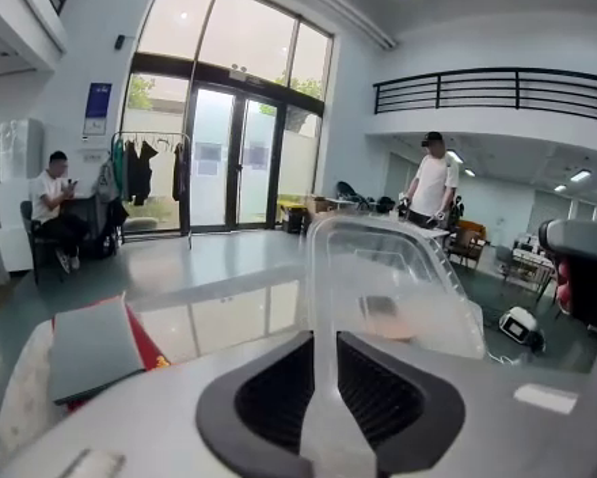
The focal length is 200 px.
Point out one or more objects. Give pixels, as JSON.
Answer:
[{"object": "clear box", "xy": [394, 285]}]

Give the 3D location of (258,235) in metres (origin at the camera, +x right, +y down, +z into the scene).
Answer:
(-0.727, -0.059, 3.708)

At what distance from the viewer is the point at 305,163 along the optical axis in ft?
13.71

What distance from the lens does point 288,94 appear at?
11.166 ft

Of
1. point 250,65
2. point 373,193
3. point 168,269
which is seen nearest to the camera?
point 168,269

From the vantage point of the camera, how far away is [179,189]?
2491 mm

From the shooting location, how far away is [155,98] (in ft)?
7.72

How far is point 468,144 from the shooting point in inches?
128.36

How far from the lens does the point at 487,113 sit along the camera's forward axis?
2287 millimetres

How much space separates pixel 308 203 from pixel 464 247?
306.4cm

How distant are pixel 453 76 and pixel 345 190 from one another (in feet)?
10.92

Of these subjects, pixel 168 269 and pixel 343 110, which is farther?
pixel 343 110

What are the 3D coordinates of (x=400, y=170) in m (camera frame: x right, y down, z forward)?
(3.145, -2.134, 5.655)

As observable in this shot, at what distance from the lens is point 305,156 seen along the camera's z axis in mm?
4133

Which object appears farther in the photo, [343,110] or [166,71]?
[343,110]

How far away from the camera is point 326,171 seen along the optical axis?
13.684ft

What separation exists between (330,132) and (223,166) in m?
2.26

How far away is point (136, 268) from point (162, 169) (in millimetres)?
1534
